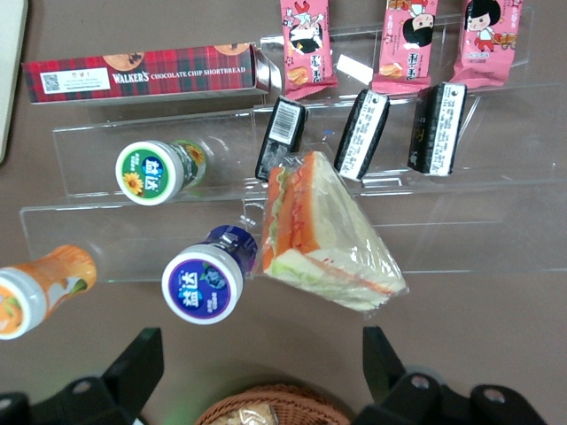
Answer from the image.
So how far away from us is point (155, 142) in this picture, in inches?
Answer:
11.3 inches
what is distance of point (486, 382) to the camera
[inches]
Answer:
18.5 inches
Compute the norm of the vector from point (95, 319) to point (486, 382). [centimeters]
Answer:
58.5 centimeters
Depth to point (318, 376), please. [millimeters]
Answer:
501 millimeters
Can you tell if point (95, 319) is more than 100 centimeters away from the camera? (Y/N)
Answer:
N
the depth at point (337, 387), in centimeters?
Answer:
50.0 centimeters
